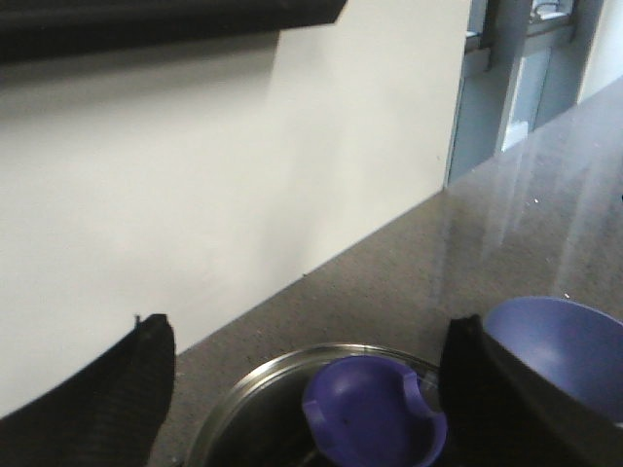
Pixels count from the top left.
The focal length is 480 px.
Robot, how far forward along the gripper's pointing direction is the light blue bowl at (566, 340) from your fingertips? 0.289 metres
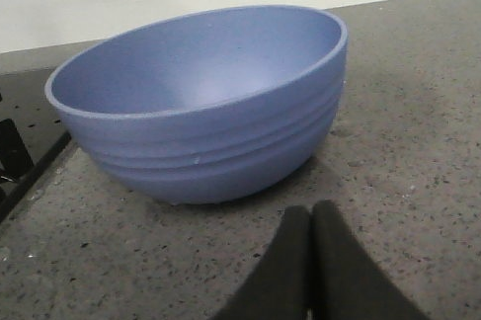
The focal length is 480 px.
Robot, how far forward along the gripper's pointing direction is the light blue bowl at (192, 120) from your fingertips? 0.075 metres
